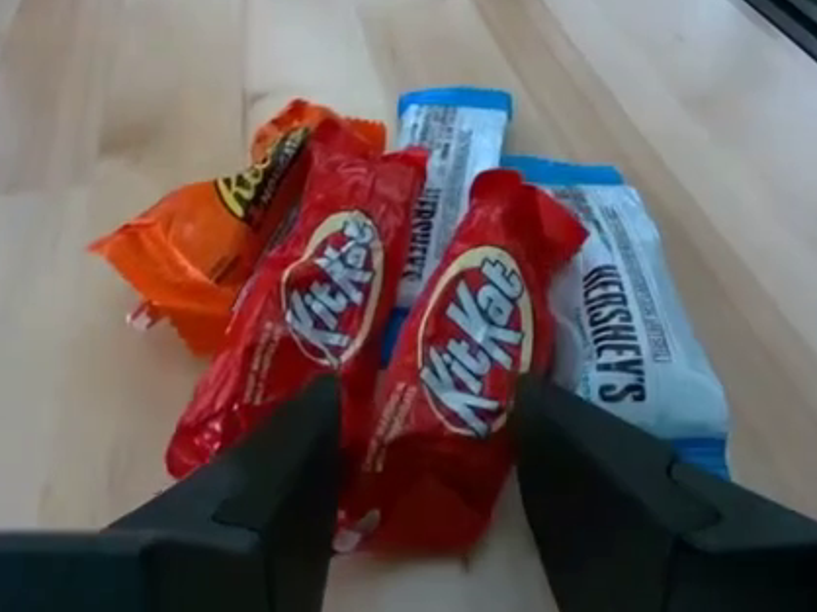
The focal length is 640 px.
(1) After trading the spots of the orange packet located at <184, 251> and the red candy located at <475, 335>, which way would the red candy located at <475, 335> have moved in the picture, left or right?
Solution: Left.
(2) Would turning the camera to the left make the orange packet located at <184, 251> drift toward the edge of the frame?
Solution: No.
